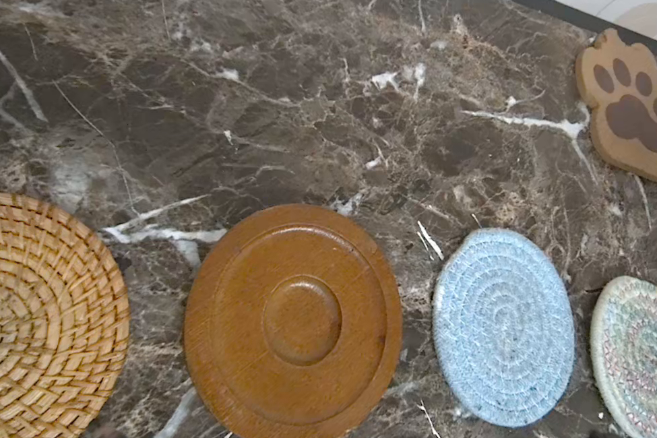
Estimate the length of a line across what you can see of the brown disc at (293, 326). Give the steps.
True size ≈ 10.7 cm
Edge pixels: (184, 326), (400, 326)
Size in the image = 400 - 184 = 216 px
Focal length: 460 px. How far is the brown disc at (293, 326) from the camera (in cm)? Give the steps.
Distance = focal length · true size / size in the image = 460 · 10.7 / 216 = 22.8 cm
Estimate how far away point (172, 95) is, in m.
0.235
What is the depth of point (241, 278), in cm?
21.7
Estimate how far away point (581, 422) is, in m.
0.288
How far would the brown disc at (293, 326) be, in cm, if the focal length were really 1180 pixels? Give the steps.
Distance = focal length · true size / size in the image = 1180 · 10.7 / 216 = 58.5 cm
